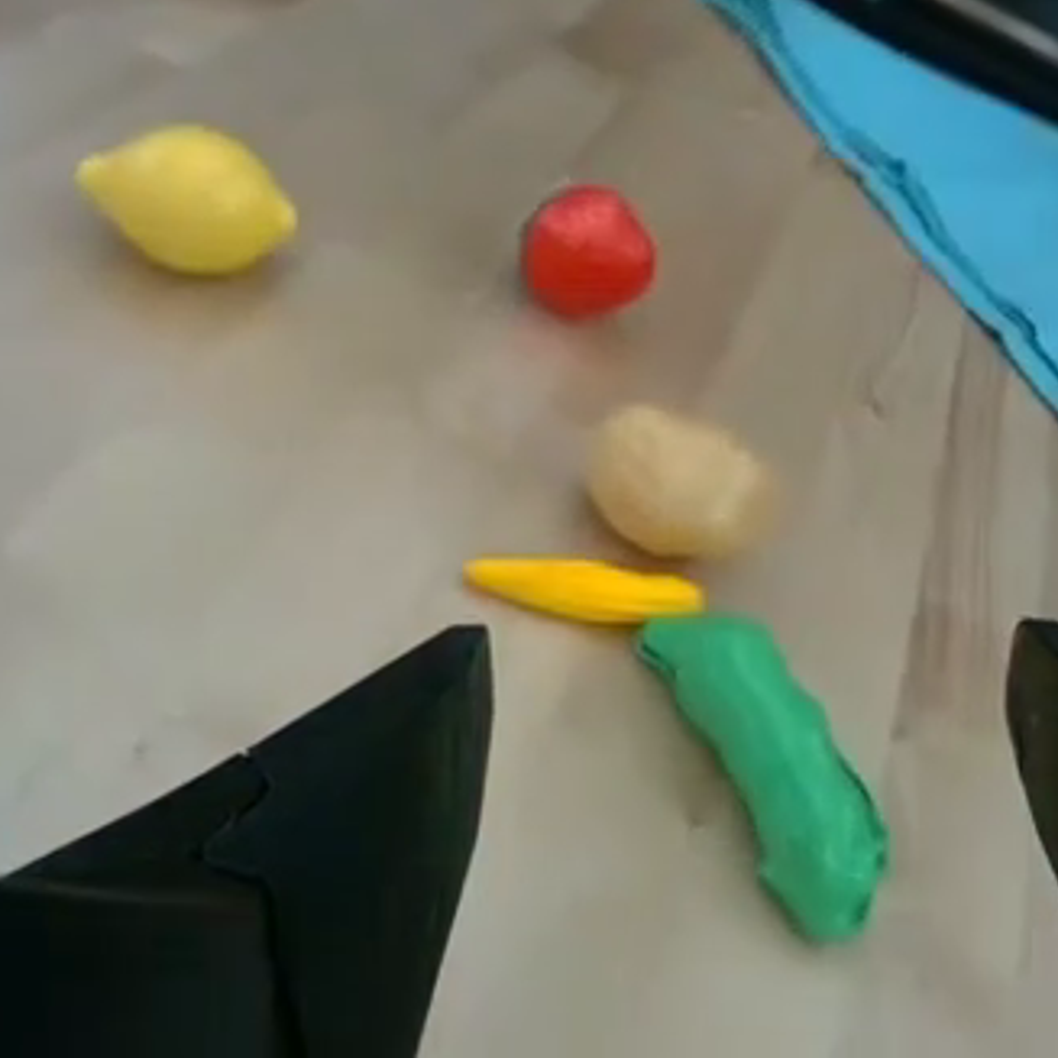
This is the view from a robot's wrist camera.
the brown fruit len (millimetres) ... 58
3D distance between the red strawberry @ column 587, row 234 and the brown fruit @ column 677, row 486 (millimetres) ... 103
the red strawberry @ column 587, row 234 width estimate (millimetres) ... 44
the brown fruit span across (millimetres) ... 41
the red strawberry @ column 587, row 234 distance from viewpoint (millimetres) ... 352
